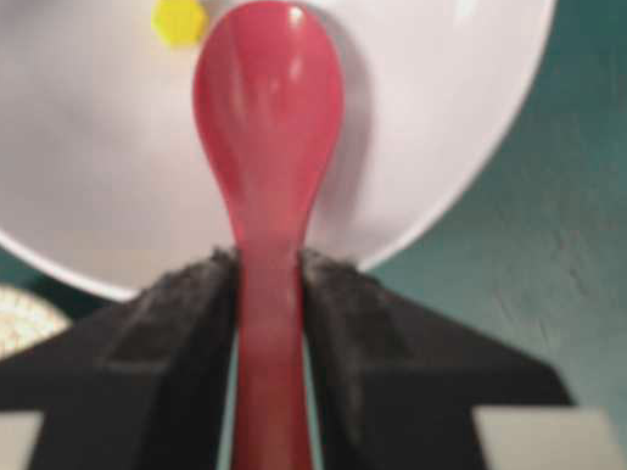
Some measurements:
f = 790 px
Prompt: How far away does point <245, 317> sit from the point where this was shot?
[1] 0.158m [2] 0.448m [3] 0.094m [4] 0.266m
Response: [1] 0.158m

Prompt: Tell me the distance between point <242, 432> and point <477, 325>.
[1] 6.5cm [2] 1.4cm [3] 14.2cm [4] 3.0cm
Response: [3] 14.2cm

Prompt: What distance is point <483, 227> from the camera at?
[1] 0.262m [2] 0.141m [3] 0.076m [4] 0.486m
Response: [1] 0.262m

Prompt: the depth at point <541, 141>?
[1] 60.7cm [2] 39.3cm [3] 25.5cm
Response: [3] 25.5cm

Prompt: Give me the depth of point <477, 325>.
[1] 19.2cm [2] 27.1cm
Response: [2] 27.1cm

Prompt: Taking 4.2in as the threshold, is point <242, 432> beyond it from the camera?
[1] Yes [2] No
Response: [1] Yes

